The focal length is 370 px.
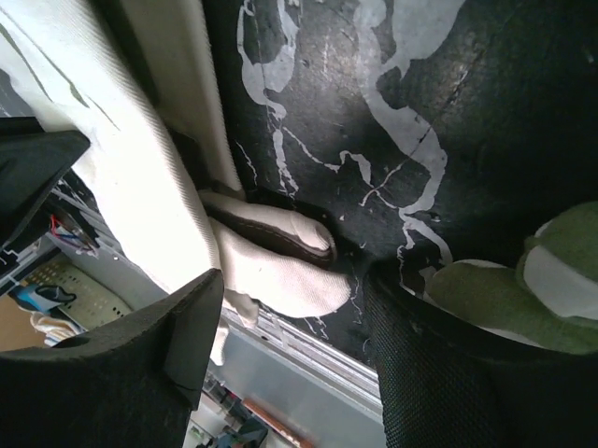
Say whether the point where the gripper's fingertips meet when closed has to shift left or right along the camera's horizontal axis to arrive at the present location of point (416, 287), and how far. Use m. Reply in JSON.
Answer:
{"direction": "right", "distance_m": 0.046}

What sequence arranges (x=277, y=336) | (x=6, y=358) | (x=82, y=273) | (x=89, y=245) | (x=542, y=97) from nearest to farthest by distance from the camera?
(x=6, y=358), (x=542, y=97), (x=277, y=336), (x=89, y=245), (x=82, y=273)

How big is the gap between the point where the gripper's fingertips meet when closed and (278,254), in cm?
1.1

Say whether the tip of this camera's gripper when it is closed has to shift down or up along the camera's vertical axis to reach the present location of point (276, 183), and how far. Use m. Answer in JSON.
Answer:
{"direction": "up", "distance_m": 0.037}

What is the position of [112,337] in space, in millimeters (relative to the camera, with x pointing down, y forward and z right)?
(23, 76, -39)

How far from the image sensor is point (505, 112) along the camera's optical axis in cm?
7.5

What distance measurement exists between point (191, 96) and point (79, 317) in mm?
741

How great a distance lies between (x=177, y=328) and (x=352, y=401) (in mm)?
247

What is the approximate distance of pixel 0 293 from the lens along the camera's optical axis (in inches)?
28.49

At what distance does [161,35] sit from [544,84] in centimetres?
10.5

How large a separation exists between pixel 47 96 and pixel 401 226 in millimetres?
169

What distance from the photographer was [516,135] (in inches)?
3.04

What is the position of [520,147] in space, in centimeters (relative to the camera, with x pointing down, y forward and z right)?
(-1.7, 7.9, 4.8)

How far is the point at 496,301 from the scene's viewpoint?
0.327ft

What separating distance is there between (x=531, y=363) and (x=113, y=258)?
1.593ft

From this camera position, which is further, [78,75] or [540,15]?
[78,75]

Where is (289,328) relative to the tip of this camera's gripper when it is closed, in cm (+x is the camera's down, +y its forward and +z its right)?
(5.2, 11.2, -0.5)

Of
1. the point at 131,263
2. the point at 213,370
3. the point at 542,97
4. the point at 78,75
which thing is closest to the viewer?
the point at 542,97

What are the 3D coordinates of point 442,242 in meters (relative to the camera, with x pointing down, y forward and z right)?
(0.004, 0.113, 0.044)

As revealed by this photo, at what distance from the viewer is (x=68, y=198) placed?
15.11 inches

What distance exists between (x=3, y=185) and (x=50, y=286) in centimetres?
59.1

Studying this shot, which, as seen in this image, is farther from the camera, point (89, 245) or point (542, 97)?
point (89, 245)

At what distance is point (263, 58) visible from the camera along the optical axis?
102mm

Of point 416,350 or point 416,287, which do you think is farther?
point 416,287

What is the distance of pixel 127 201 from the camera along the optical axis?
0.20 meters

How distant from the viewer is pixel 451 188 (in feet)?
0.32

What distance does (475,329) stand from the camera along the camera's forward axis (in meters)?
0.09
